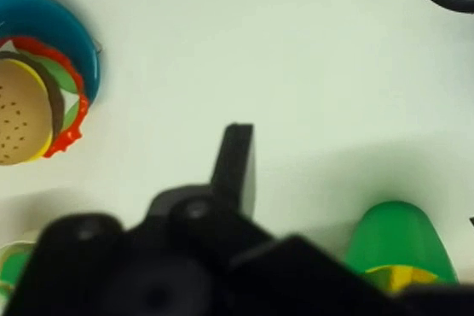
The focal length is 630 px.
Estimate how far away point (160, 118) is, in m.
0.42
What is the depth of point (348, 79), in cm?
39.3
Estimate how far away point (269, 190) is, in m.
0.43
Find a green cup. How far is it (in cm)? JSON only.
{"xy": [395, 237], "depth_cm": 37.9}
